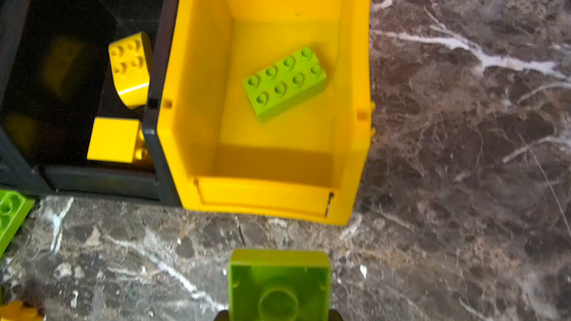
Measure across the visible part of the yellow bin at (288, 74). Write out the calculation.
Real size ≈ 12.0 cm
Edges: (166, 72), (369, 76)
Size in pixels = √((369 − 166)² + (76 − 72)²) = 203 px
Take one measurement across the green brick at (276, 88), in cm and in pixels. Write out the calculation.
Real size ≈ 6.2 cm
Edges: (250, 102), (320, 66)
Size in pixels = √((320 − 250)² + (102 − 66)²) = 79 px
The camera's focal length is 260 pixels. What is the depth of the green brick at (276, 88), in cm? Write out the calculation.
Depth = focal length × real size ÷ size in pixels = 260 × 6.2 ÷ 79 = 20.4 cm
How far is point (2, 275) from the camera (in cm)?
23.8
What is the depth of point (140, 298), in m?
0.220
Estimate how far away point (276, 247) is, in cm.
21.4
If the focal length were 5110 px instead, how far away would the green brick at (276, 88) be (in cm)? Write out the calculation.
Depth = focal length × real size ÷ size in pixels = 5110 × 6.2 ÷ 79 = 401.0 cm
